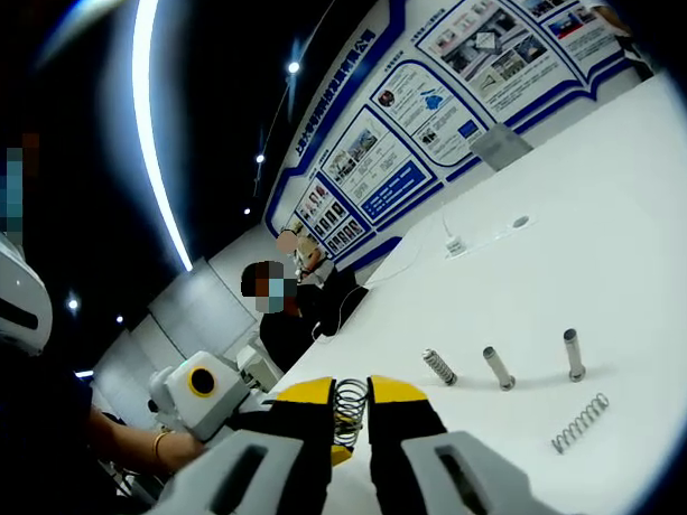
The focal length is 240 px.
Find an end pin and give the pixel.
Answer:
(572, 353)

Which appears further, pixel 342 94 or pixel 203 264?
pixel 203 264

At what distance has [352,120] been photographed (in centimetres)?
229.9

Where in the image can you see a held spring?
(349, 408)

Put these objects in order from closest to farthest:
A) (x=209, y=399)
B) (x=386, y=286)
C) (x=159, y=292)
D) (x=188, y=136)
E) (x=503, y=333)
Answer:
1. (x=209, y=399)
2. (x=503, y=333)
3. (x=386, y=286)
4. (x=188, y=136)
5. (x=159, y=292)

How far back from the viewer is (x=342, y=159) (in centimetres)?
274.8

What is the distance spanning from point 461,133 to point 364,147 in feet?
3.59

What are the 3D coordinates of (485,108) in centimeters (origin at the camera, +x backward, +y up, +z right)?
(-141.3, 127.8, 117.0)

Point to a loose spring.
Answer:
(581, 422)

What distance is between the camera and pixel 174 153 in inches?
80.19

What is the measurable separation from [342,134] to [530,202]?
2513 mm

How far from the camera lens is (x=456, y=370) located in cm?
24.0

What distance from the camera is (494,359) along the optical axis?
0.15 m

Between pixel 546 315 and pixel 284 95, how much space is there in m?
3.19

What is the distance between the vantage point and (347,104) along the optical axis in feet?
7.18

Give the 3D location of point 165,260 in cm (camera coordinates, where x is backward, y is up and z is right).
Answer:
(-349.3, -1.4, -333.8)

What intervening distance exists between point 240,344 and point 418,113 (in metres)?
4.67

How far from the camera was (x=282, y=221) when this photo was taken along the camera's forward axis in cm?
451.9

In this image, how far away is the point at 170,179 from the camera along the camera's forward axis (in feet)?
7.59

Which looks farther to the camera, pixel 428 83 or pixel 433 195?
pixel 433 195
